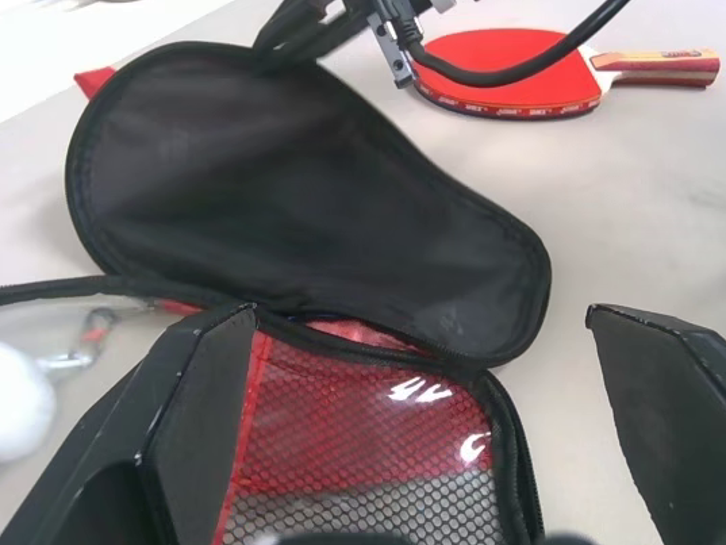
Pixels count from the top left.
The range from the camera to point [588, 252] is 30 centimetres.
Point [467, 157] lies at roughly 37 centimetres from the camera.
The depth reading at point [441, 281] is 28 centimetres.
